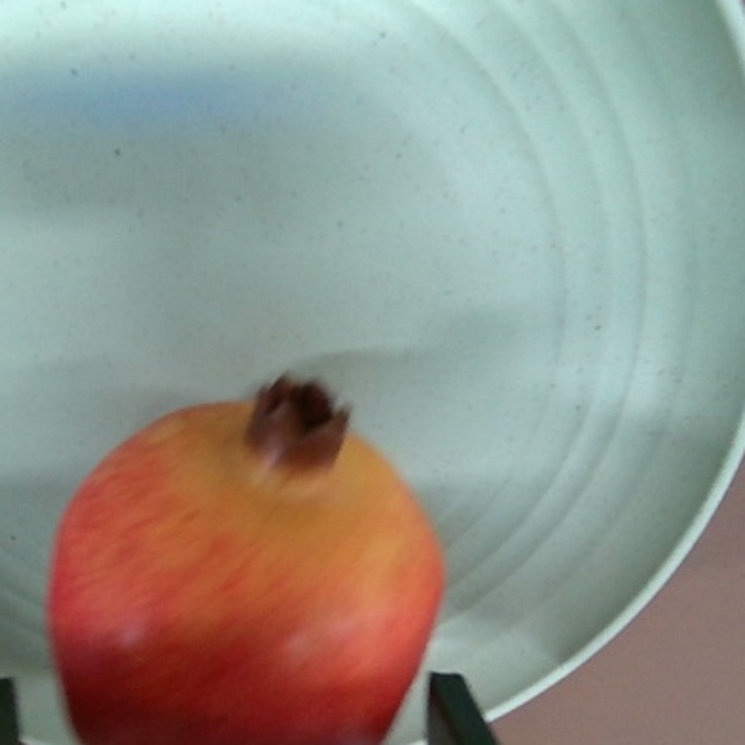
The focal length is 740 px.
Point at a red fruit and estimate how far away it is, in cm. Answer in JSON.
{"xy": [247, 609], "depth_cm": 12.2}
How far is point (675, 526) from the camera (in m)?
0.157
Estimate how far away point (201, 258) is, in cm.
15.9
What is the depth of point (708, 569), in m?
0.191
